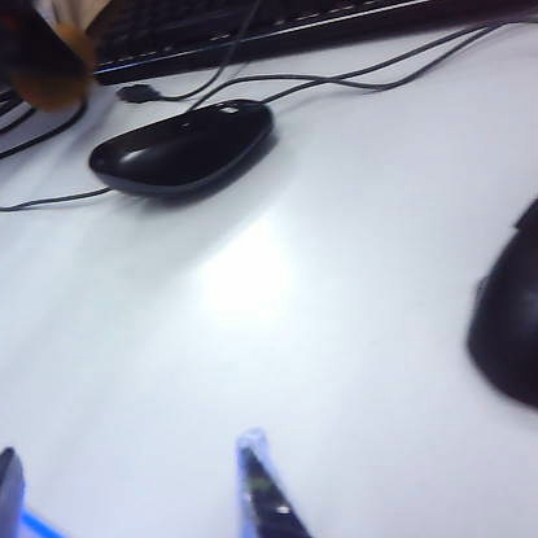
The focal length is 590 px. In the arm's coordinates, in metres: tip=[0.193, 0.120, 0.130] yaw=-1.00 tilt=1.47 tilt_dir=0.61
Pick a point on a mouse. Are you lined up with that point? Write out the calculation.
Mouse: pixel (178, 154)
Where the gripper would land if it went straight down: below the image
Error right in the image ≈ -0.031 m
Error up in the image ≈ 0.226 m
Image right, in the arm's axes = (cos(yaw), sin(yaw)) = (cos(-1.00), sin(-1.00)) = (0.540, -0.841)
Image up, in the arm's axes = (-sin(yaw), cos(yaw)) = (0.841, 0.540)
Move = error right × image right + error up × image up = -0.031 × (0.540, -0.841) + 0.226 × (0.841, 0.540) = (0.173, 0.148) m
Goal = tip + move = (0.193, 0.120) + (0.173, 0.148) = (0.366, 0.268) m
Distance to move = √(0.173² + 0.148²) = 0.228 m
Lined up (within 0.02 m)? 0.228 ≥ 0.02, so no
